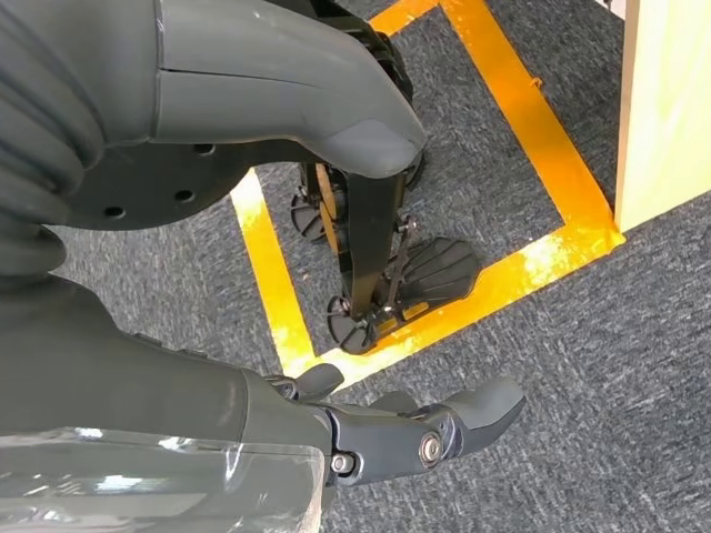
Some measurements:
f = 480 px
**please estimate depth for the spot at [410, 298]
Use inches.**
25.2 in

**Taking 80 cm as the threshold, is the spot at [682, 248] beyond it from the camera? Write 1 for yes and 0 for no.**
0

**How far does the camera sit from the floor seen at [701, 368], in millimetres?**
489 mm

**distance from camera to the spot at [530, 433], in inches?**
21.7 in

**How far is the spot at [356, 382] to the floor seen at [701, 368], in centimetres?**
42.2 cm

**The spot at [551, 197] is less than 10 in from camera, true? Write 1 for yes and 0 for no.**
0

